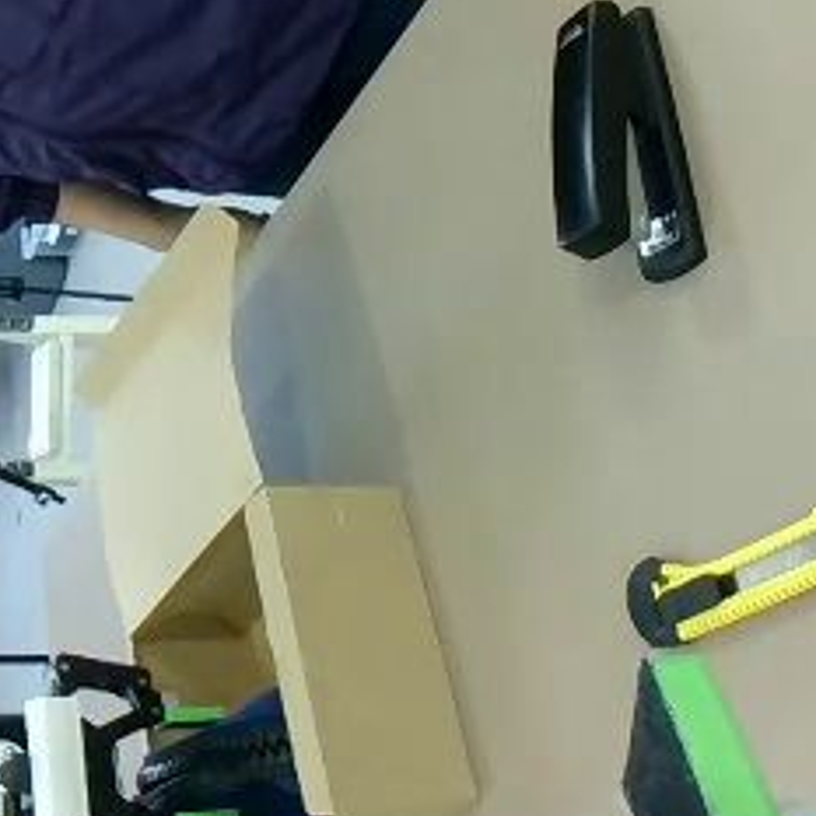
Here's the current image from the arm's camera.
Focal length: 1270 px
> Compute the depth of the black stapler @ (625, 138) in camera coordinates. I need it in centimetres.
50.6 centimetres
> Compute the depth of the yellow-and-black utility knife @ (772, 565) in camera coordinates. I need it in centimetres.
44.4 centimetres
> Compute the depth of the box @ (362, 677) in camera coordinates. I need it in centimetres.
62.4 centimetres
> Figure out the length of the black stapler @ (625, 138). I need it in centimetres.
11.5 centimetres
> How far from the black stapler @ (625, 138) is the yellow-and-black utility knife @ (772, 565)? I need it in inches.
7.2 inches
